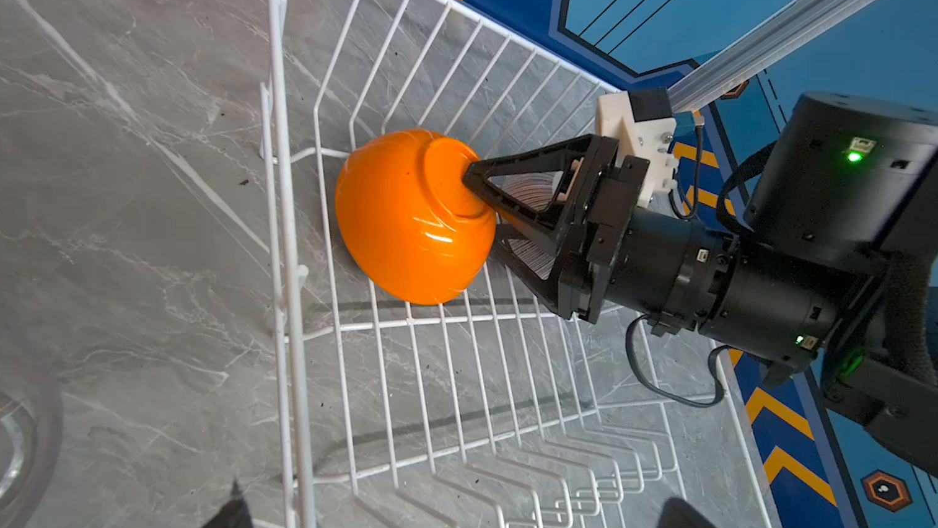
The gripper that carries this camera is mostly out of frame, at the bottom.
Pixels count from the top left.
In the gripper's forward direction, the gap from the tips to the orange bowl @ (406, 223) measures 170 mm.
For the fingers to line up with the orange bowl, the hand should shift 27 mm to the left.
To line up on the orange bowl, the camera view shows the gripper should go up.
